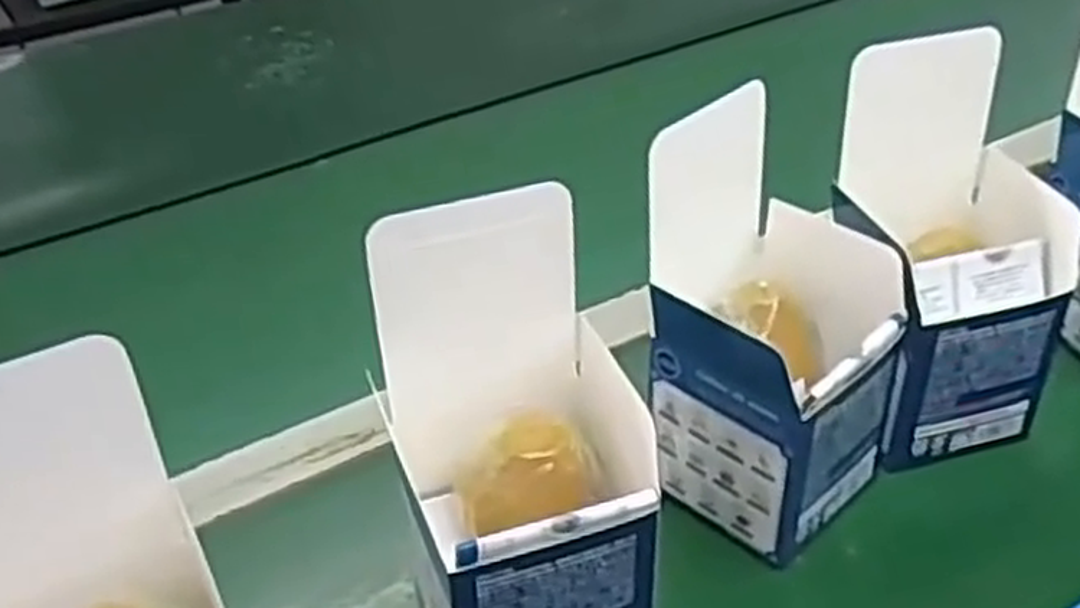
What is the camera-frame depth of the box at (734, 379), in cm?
48.2
